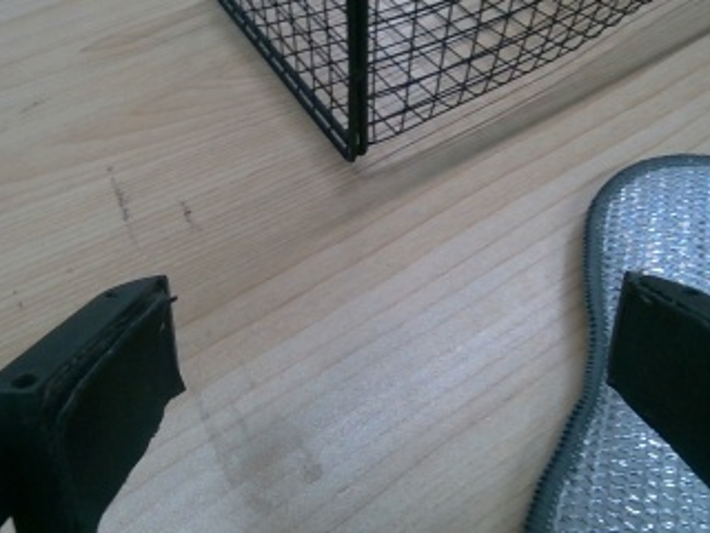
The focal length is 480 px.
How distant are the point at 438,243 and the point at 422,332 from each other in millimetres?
34

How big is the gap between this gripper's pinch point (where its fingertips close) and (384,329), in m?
0.044

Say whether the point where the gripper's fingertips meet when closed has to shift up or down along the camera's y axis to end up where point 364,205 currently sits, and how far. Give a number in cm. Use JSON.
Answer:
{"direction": "up", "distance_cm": 3.0}

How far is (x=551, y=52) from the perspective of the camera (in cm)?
21.8

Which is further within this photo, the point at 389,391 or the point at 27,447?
the point at 389,391

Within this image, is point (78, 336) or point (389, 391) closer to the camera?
point (78, 336)

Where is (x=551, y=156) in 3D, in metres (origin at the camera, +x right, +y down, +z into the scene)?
(0.076, -0.043, 0.189)

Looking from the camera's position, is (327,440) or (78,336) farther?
(327,440)

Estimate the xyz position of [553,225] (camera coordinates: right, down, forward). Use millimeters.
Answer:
(71, -15, 174)

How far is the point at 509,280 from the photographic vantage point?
0.536 feet

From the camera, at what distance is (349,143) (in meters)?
0.171

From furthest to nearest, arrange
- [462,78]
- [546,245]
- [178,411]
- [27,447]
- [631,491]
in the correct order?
[462,78] → [546,245] → [178,411] → [631,491] → [27,447]

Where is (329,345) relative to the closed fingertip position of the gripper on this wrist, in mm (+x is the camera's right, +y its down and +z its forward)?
(-15, 18, 40)

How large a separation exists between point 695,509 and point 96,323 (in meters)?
0.143

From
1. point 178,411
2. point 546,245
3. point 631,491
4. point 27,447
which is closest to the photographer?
point 27,447

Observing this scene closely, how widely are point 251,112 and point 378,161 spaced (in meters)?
0.060

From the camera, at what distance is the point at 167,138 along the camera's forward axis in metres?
0.199

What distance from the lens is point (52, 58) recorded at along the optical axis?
22.4 cm

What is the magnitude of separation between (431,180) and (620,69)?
10.5 centimetres

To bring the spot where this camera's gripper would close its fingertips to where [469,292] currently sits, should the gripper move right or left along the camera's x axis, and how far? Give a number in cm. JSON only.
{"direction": "right", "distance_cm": 3.2}

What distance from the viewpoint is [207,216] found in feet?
0.588

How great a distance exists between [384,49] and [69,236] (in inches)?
6.00

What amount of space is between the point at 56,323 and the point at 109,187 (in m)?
0.057

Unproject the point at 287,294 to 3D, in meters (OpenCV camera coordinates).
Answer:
(-0.023, 0.009, 0.163)

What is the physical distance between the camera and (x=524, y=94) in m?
0.206

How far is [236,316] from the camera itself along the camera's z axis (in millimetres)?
159

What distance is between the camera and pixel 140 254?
172 millimetres
